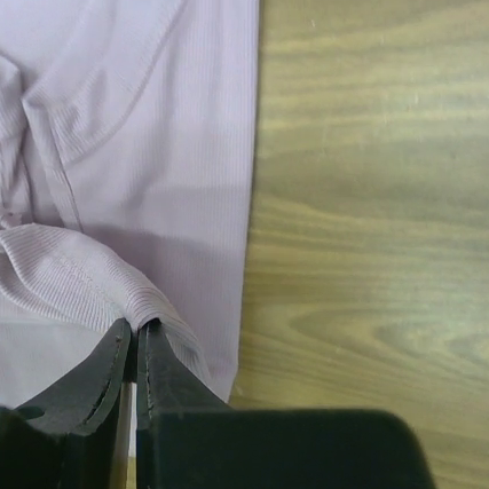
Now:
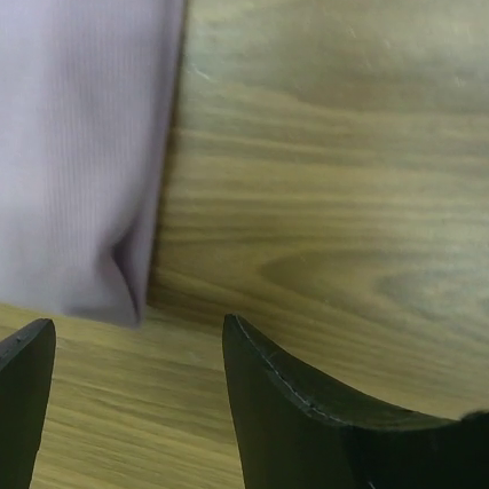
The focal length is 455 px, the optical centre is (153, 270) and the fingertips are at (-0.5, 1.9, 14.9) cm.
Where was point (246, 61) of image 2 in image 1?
[278, 183]
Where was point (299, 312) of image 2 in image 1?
[319, 353]
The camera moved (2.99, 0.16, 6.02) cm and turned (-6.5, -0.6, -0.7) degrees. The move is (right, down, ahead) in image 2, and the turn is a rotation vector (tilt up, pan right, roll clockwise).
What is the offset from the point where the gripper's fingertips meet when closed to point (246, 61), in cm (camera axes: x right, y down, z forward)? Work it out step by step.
Same point in image 1: (278, 183)
Lens distortion: small
With the camera's turn undone = (278, 183) rotated by (6.5, 0.6, 0.7) degrees = (288, 129)
Parallax in y = 129 - 61 = 68 px
Pixels from centre = 129 - 270 = -141 px
Depth = (focal length * move down - pixels from centre * move ahead) / parallax = (455 * 0.16 - (-141) * 6.02) / 68 = (72.8 - (-848.82)) / 68 = 921.62 / 68 = 13.6 cm
Right of the camera = (x - centre x) * depth / focal length = (246 - 153) * 13.6 / 455 = 2.8 cm
Down from the camera = (y - centre y) * depth / focal length = (61 - 270) * 13.6 / 455 = -6.2 cm
Offset = (right, down, depth) - fingertips = (2.8, -6.2, 13.6) - (-0.5, 1.9, 14.9) = (3.3, -8.1, -1.3) cm
Between the fingers? no
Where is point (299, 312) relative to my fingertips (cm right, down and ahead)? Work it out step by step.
Same point in image 1: (319, 353)
Lens distortion: small
With the camera's turn undone = (319, 353) rotated by (6.5, 0.6, 0.7) degrees = (321, 303)
Parallax in x = 321 - 299 = 22 px
Pixels from centre = 321 - 153 = 168 px
Depth = (focal length * move right - pixels from centre * move ahead) / parallax = (455 * 2.99 - 168 * 6.02) / 22 = (1360.45 - 1011.36) / 22 = 349.09 / 22 = 15.9 cm
Right of the camera = (x - centre x) * depth / focal length = (299 - 153) * 15.9 / 455 = 5.1 cm
Down from the camera = (y - centre y) * depth / focal length = (312 - 270) * 15.9 / 455 = 1.5 cm
Offset = (right, down, depth) - fingertips = (5.1, 1.5, 15.9) - (-0.5, 1.9, 14.9) = (5.6, -0.4, 1.0) cm
Between the fingers? no
